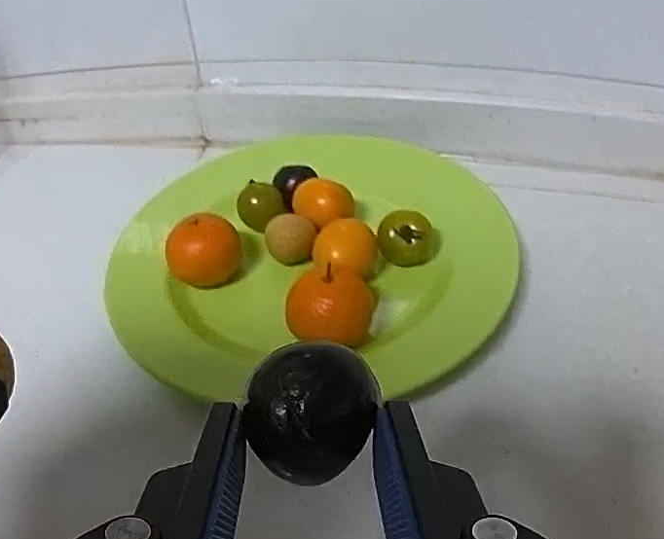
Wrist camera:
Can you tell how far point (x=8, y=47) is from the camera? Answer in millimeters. Estimated at 440 mm.
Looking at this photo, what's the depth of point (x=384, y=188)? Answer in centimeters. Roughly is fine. 36 cm from the camera.
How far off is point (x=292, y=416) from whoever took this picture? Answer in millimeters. Its depth is about 111 mm.
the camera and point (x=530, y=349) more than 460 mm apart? no
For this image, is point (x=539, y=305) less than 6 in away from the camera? no
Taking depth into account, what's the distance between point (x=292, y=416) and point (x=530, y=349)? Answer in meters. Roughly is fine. It comes to 0.19 m.
